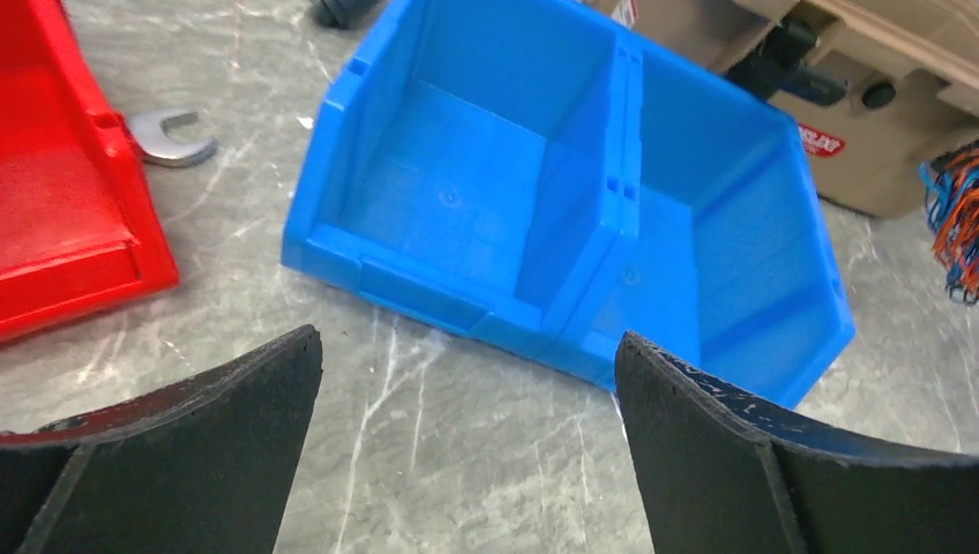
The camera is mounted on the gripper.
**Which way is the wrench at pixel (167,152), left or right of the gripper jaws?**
For the wrench at pixel (167,152), it's left.

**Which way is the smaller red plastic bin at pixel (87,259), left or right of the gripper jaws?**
For the smaller red plastic bin at pixel (87,259), it's left.

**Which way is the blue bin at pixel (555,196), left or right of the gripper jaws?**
For the blue bin at pixel (555,196), it's right.

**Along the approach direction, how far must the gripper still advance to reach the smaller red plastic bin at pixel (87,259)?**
5.9 centimetres.

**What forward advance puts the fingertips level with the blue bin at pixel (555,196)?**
Roughly 17.6 centimetres ahead of the tips.

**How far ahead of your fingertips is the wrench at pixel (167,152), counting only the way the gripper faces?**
16.3 centimetres more.

